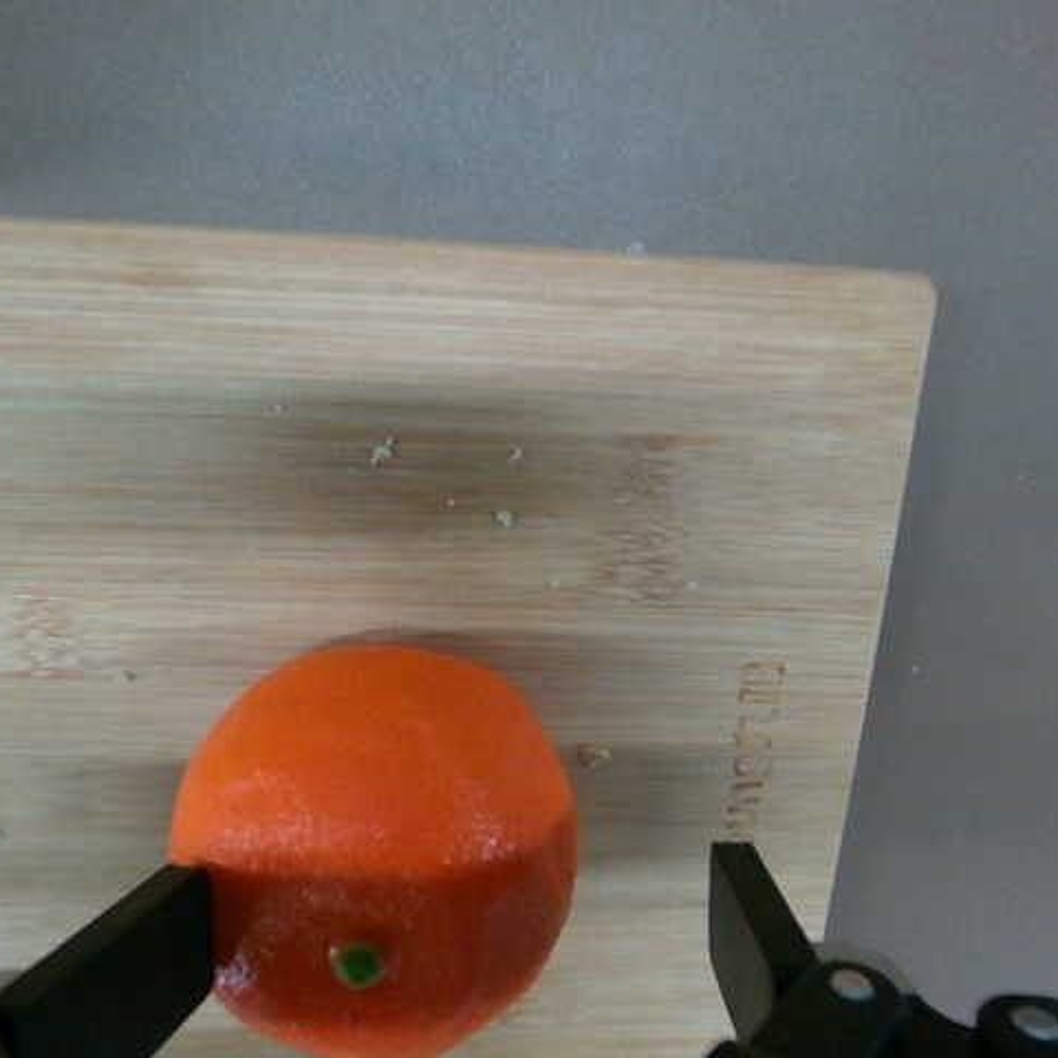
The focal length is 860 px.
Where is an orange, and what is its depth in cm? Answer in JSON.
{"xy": [378, 805], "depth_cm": 13.7}
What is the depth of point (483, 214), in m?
0.172
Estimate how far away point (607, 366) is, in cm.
16.9
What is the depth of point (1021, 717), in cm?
21.4
